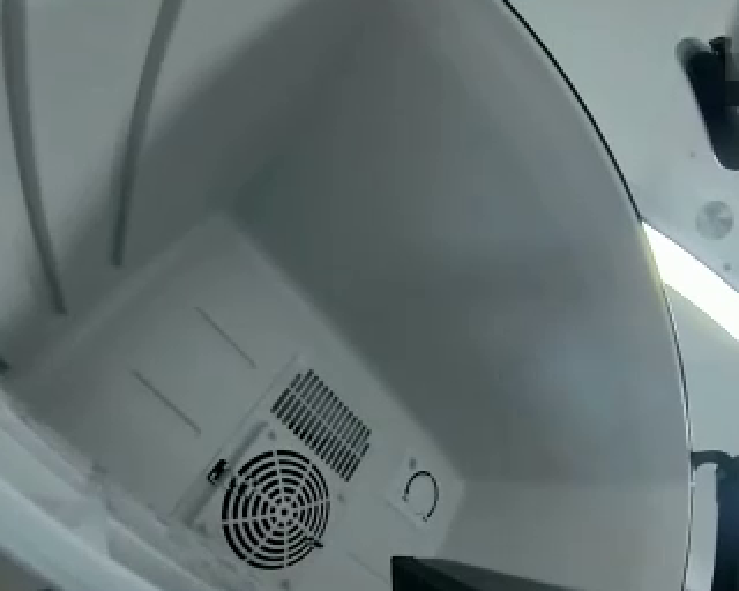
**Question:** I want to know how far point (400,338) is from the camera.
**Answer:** Depth: 0.254 m.

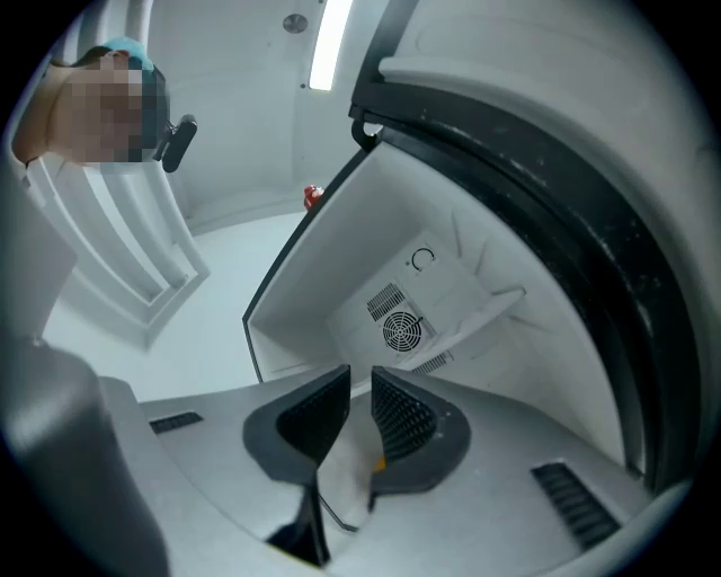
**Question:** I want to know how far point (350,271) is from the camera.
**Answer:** Depth: 0.325 m.

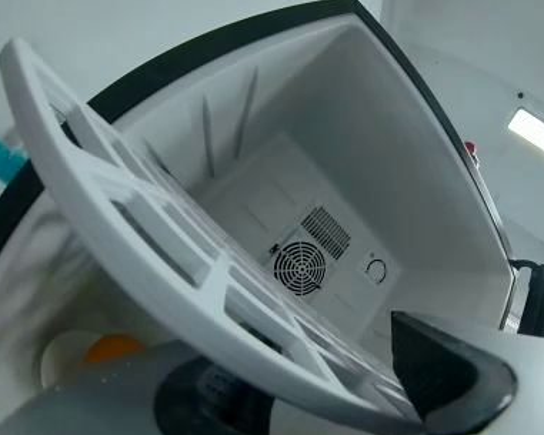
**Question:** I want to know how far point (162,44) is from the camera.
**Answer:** Depth: 0.448 m.

